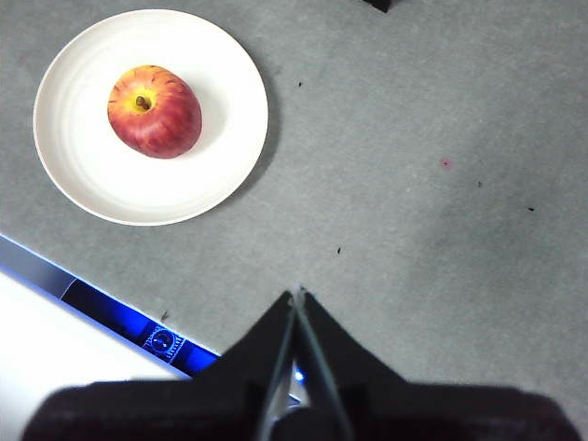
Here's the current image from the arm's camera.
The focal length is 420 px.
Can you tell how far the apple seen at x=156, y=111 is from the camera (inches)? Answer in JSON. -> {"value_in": 12.8}
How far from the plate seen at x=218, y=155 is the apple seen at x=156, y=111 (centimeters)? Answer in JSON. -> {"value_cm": 7.5}
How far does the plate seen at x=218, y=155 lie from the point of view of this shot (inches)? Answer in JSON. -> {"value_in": 15.2}
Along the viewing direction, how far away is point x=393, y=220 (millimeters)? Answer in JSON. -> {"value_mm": 386}
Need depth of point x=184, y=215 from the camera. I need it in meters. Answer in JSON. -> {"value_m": 0.364}
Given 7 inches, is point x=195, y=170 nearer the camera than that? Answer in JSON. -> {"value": false}
